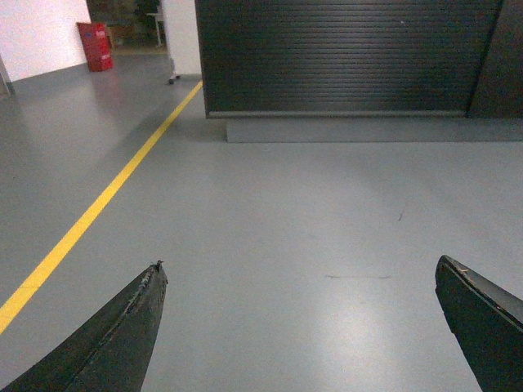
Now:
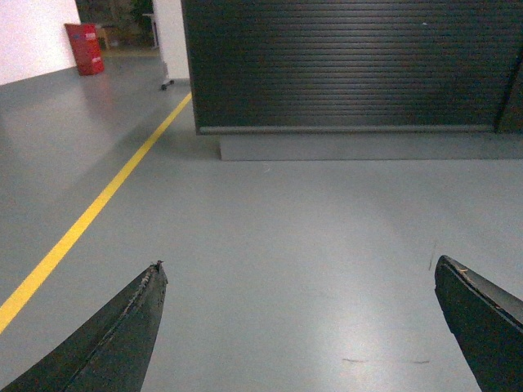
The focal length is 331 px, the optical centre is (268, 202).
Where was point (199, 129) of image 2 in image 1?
[209, 113]
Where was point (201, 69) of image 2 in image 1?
[212, 61]
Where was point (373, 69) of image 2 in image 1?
[360, 61]
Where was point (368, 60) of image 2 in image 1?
[356, 53]
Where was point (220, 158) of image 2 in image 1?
[226, 141]
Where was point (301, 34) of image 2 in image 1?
[299, 31]
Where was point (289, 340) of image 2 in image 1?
[288, 269]
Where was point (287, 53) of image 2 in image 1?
[286, 47]
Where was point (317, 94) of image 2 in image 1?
[312, 83]
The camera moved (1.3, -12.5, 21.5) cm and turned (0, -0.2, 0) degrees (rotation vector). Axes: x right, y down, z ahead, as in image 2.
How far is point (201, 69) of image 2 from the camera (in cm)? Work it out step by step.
In image 1: (212, 61)
Lens distortion: small
Corrected for the turn = (212, 61) rotated by (0, 0.2, 0) degrees = (213, 61)
Shift in x = 213 - 201 = 12 px
Pixels from centre = 213 - 268 = -55 px
Depth = (focal length · move right - pixels from centre · move ahead) / shift = (331 · 1.3 - (-55) · 21.5) / 12 = (430.3 - (-1182.5)) / 12 = 1612.8 / 12 = 134.4 cm
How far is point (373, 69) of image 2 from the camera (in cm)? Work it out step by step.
In image 1: (360, 61)
Lens distortion: small
Corrected for the turn = (360, 61) rotated by (0, 0.2, 0) degrees = (361, 61)
Shift in x = 361 - 373 = -12 px
Pixels from centre = 361 - 268 = 93 px
Depth = (focal length · move right - pixels from centre · move ahead) / shift = (331 · 1.3 - 93 · 21.5) / (-12) = (430.3 - 1999.5) / (-12) = -1569.2 / (-12) = 130.8 cm
